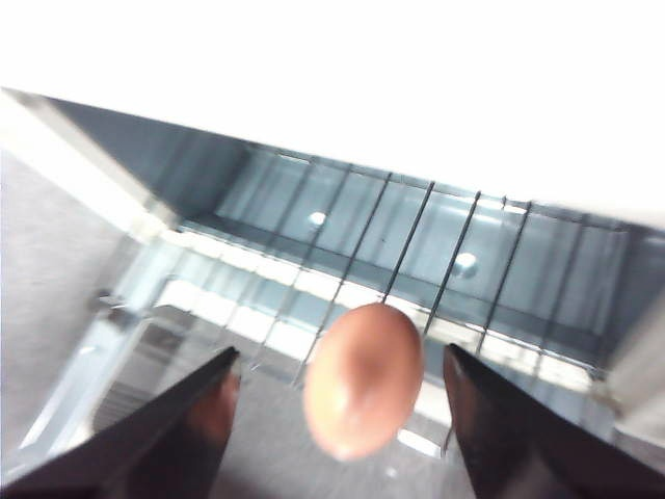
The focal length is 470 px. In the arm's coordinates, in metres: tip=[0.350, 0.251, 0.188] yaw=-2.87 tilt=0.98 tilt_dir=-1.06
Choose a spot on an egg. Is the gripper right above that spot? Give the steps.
Egg: pixel (363, 378)
Going straight down, the gripper lands at: (386, 403)
Error right in the picture ≈ -0.006 m
Error up in the picture ≈ 0.007 m
Picture right, in the arm's axes = (cos(yaw), sin(yaw)) = (cos(-2.87), sin(-2.87)) = (-0.963, -0.268)
Picture up, in the arm's axes = (-sin(yaw), cos(yaw)) = (0.268, -0.963)
Move = error right · picture right + error up · picture up = -0.006 · (-0.963, -0.268) + 0.007 · (0.268, -0.963) = (0.008, -0.005) m
Goal = tip + move = (0.350, 0.251) + (0.008, -0.005) = (0.358, 0.246) m
Distance to move = √(0.008² + (-0.005)²) = 0.009 m
Lined up (within 0.02 m)? 0.009 < 0.02, so yes
